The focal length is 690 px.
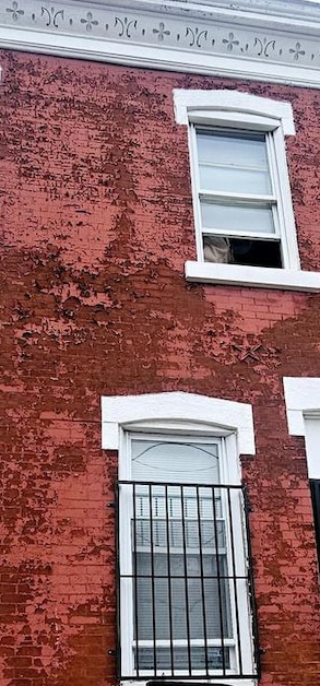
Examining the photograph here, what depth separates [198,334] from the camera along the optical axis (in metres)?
6.00

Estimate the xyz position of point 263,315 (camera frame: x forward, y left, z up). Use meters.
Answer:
(6.26, -0.90, 0.20)

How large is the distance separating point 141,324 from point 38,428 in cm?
129

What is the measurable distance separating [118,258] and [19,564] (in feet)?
9.19

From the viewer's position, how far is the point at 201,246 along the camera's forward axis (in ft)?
21.6

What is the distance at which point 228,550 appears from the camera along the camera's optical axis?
205 inches

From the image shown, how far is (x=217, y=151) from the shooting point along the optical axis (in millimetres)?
7302

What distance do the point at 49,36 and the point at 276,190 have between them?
2.58m

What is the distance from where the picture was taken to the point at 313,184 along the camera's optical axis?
7.16 m

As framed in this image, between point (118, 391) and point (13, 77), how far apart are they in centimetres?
325

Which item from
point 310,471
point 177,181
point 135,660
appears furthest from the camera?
point 177,181

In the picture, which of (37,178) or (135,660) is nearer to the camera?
(135,660)

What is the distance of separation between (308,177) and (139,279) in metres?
2.14

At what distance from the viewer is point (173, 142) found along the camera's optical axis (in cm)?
698

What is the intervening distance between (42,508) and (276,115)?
464 centimetres

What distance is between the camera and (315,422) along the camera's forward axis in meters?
5.97

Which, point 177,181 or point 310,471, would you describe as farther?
point 177,181

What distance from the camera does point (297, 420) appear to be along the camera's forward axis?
229 inches

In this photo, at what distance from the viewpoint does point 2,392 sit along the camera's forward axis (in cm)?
532

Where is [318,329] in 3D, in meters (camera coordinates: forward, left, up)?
(6.34, -1.39, 0.08)

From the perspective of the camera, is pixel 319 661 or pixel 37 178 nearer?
pixel 319 661

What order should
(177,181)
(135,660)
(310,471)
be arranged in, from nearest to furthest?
(135,660) < (310,471) < (177,181)

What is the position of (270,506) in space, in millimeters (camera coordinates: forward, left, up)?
(5391, -882, -1306)
